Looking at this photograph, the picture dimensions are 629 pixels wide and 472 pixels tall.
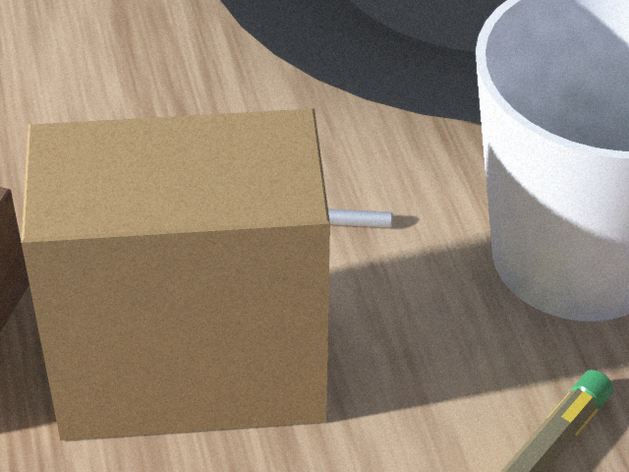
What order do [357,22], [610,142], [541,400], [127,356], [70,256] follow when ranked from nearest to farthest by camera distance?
1. [70,256]
2. [127,356]
3. [541,400]
4. [610,142]
5. [357,22]

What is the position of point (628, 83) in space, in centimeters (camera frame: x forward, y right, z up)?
(51.0, 10.6, 5.2)

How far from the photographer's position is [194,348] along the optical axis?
1.452ft

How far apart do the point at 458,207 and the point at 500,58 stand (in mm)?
73

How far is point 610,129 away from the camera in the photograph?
523mm

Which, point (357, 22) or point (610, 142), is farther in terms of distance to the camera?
point (357, 22)

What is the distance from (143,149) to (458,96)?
0.171m

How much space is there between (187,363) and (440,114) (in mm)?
158

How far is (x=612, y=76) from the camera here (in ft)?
1.674

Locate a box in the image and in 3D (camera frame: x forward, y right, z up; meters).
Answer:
[180,271], at (0.418, -0.037, -0.010)

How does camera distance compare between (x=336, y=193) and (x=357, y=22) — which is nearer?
(x=336, y=193)

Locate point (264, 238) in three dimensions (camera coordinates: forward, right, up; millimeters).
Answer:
(411, -14, -1)

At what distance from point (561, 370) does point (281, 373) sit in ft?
0.318

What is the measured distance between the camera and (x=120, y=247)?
16.09 inches

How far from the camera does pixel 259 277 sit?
1.387 feet

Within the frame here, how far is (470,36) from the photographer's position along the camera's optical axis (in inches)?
23.64

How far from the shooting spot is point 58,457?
0.466m

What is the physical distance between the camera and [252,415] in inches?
18.45
